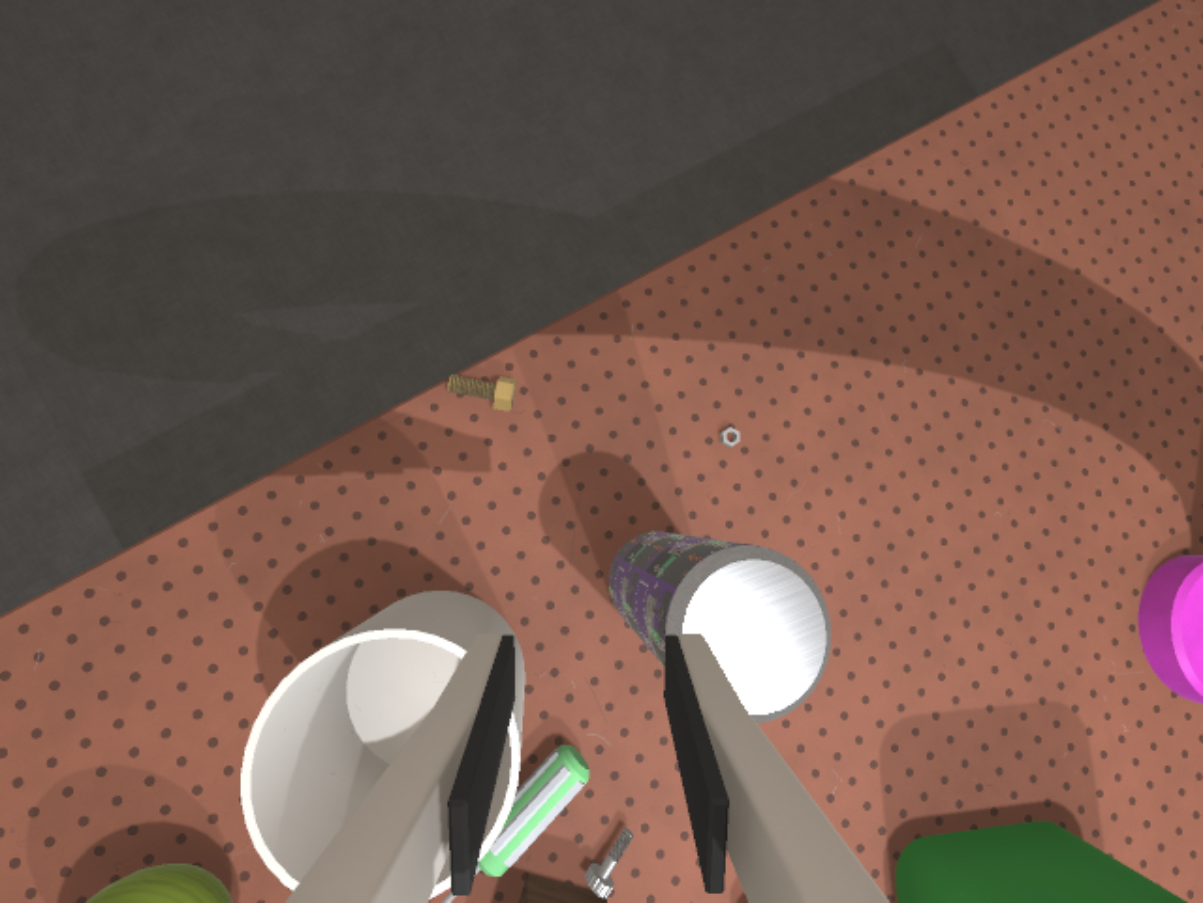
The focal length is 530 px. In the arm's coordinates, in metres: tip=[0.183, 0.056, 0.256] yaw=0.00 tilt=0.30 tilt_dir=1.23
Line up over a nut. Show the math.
Nut: at (735, 437)
Where the gripper would land: (555, 570)
Gap right in the image ≈ 0.101 m
Gap up in the image ≈ 0.074 m
Image right, in the arm's axes = (cos(yaw), sin(yaw)) = (cos(0.00), sin(0.00)) = (1.000, 0.000)
Image up, in the arm's axes = (-sin(yaw), cos(yaw)) = (0.000, 1.000)
Move = gap right × image right + gap up × image up = 0.101 × (1.000, 0.000) + 0.074 × (0.000, 1.000) = (0.101, 0.074) m
Goal = tip + move = (0.183, 0.056) + (0.101, 0.074) = (0.284, 0.130) m
Length of the move = √(0.101² + 0.074²) = 0.125 m
Lined up to begin with (within 0.02 m)? 0.125 ≥ 0.02, so no
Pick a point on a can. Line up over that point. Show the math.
Can: at (734, 612)
Where the gripper would land: (555, 570)
Gap right in the image ≈ 0.048 m
Gap up in the image ≈ 0.001 m
Image right, in the arm's axes = (cos(yaw), sin(yaw)) = (cos(0.00), sin(0.00)) = (1.000, 0.000)
Image up, in the arm's axes = (-sin(yaw), cos(yaw)) = (0.000, 1.000)
Move = gap right × image right + gap up × image up = 0.048 × (1.000, 0.000) + 0.001 × (0.000, 1.000) = (0.048, 0.001) m
Goal = tip + move = (0.183, 0.056) + (0.048, 0.001) = (0.231, 0.057) m
Length of the move = √(0.048² + 0.001²) = 0.048 m
Lined up to begin with (within 0.02 m)? 0.048 ≥ 0.02, so no
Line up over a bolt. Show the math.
Bolt: at (485, 390)
Where the gripper would land: (555, 570)
Gap right in the image ≈ -0.039 m
Gap up in the image ≈ 0.095 m
Image right, in the arm's axes = (cos(yaw), sin(yaw)) = (cos(0.00), sin(0.00)) = (1.000, 0.000)
Image up, in the arm's axes = (-sin(yaw), cos(yaw)) = (0.000, 1.000)
Move = gap right × image right + gap up × image up = -0.039 × (1.000, 0.000) + 0.095 × (0.000, 1.000) = (-0.039, 0.095) m
Goal = tip + move = (0.183, 0.056) + (-0.039, 0.095) = (0.144, 0.151) m
Length of the move = √((-0.039)² + 0.095²) = 0.103 m
Lined up to begin with (within 0.02 m)? 0.103 ≥ 0.02, so no
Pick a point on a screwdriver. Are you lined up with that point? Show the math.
Screwdriver: at (534, 807)
Where the gripper would land: (555, 570)
Gap right in the image ≈ -0.010 m
Gap up in the image ≈ -0.107 m
Image right, in the arm's axes = (cos(yaw), sin(yaw)) = (cos(0.00), sin(0.00)) = (1.000, 0.000)
Image up, in the arm's axes = (-sin(yaw), cos(yaw)) = (0.000, 1.000)
Move = gap right × image right + gap up × image up = -0.010 × (1.000, 0.000) + (-0.107) × (0.000, 1.000) = (-0.010, -0.107) m
Goal = tip + move = (0.183, 0.056) + (-0.010, -0.107) = (0.173, -0.051) m
Length of the move = √((-0.010)² + (-0.107)²) = 0.107 m
Lined up (within 0.02 m)? 0.107 ≥ 0.02, so no
